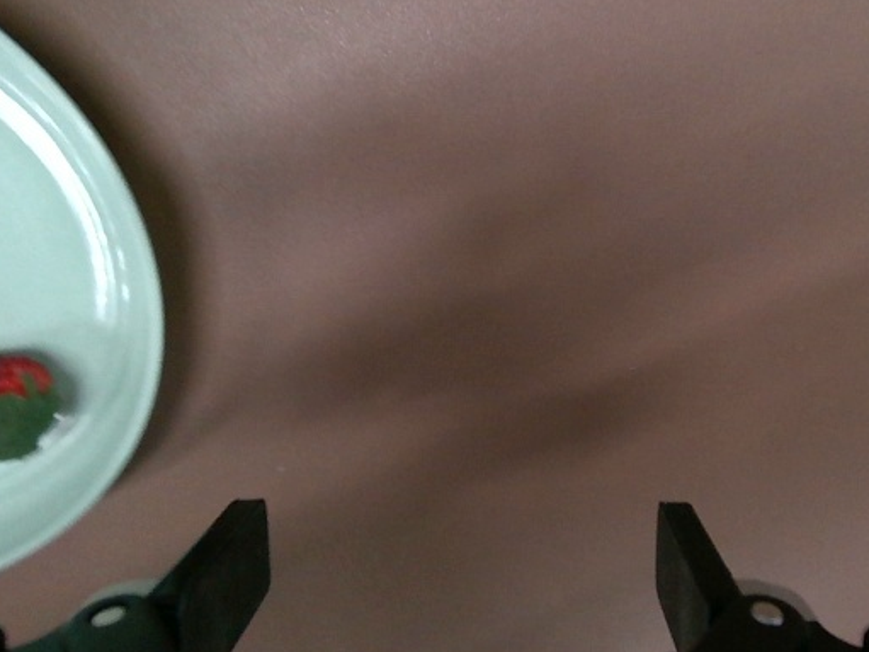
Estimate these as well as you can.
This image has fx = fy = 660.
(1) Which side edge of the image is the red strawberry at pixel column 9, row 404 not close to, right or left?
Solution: right
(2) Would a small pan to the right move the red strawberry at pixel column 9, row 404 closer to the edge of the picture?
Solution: yes
